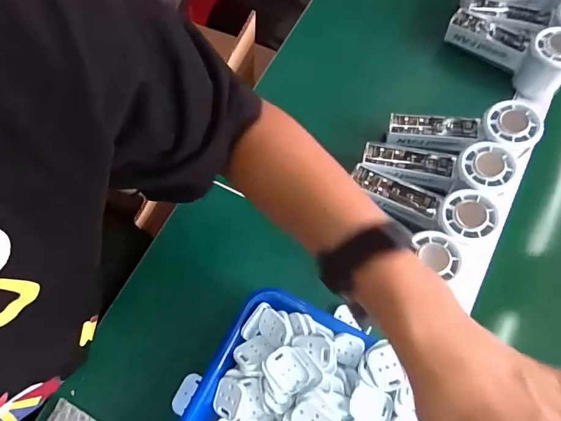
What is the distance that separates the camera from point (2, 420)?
0.353 metres

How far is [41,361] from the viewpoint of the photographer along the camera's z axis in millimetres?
352

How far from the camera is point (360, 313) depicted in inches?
11.80

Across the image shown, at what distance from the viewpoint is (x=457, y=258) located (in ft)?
1.196

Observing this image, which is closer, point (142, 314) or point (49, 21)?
point (49, 21)

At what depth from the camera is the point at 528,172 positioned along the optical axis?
1.419 metres

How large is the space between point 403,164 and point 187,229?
254mm

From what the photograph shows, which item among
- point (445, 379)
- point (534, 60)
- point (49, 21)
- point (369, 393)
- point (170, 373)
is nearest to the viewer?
point (49, 21)

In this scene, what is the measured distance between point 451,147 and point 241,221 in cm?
25.0

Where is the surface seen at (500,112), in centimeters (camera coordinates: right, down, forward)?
(23.4, -10.2, 42.8)

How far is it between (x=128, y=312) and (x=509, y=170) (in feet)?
1.418

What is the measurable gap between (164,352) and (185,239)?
0.129 meters

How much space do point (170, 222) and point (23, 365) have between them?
19.9 centimetres

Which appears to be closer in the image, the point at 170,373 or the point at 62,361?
the point at 62,361

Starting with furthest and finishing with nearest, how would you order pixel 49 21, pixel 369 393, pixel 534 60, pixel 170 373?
pixel 534 60
pixel 170 373
pixel 369 393
pixel 49 21

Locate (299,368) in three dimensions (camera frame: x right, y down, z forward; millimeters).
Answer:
(17, 145, 349)

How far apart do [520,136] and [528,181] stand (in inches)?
47.32

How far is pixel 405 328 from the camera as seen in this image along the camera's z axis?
8.87 inches

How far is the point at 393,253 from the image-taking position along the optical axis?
244mm

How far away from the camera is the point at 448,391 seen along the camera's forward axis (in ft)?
0.690

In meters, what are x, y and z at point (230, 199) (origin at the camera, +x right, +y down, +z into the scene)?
(-0.059, -0.011, 0.459)

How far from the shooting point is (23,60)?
0.169 metres

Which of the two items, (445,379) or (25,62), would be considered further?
(445,379)
